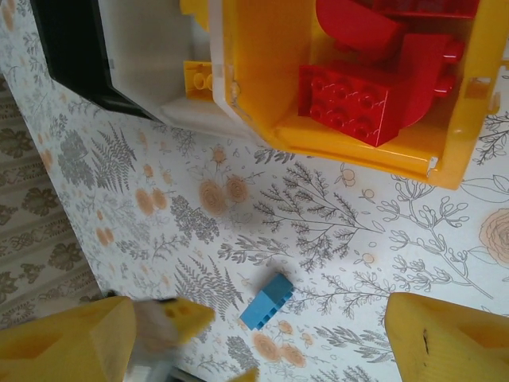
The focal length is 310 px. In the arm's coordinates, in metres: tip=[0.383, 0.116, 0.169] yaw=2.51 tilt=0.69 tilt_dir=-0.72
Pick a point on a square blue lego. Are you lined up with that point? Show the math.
Square blue lego: pixel (278, 290)
Spot straight below the gripper: (406, 174)
Offset right in the picture ≈ -0.092 m
Offset up in the picture ≈ -0.133 m
Picture right, in the arm's axes = (cos(yaw), sin(yaw)) = (cos(2.51), sin(2.51)) = (-0.807, 0.590)
Picture up, in the arm's axes = (-sin(yaw), cos(yaw)) = (-0.590, -0.807)
Move = offset right × picture right + offset up × picture up = -0.092 × (-0.807, 0.590) + (-0.133) × (-0.590, -0.807) = (0.153, 0.053) m
New position = tip + move = (0.383, 0.116) + (0.153, 0.053) = (0.536, 0.169) m
Length of the move = √(0.153² + 0.053²) = 0.162 m
Lined up (within 0.02 m)? 0.162 ≥ 0.02, so no
